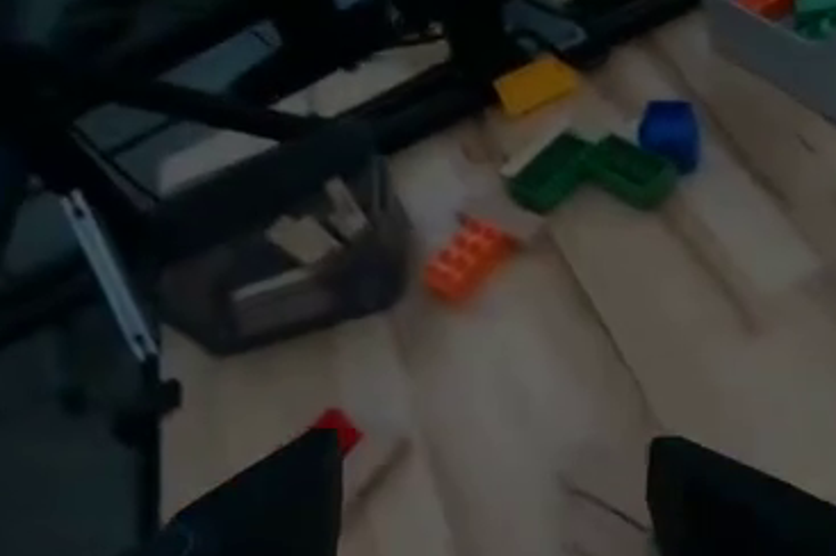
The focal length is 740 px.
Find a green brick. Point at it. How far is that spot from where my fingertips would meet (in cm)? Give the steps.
Where the fingertips would meet: pixel (505, 457), depth ≈ 10.9 cm
Green brick: pixel (634, 172), depth ≈ 52.3 cm
Forward = object depth - fingertip depth = 52.3 - 10.9 = 41.4 cm
Right of the fingertips ≈ 13.2 cm
Down from the fingertips ≈ -13.1 cm
Distance = √(forward² + right² + down²) = √(41.4² + 13.2² + (-13.1)²) = 45.4 cm
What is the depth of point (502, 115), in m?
0.65
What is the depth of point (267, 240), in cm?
61.8
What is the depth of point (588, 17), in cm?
66.6
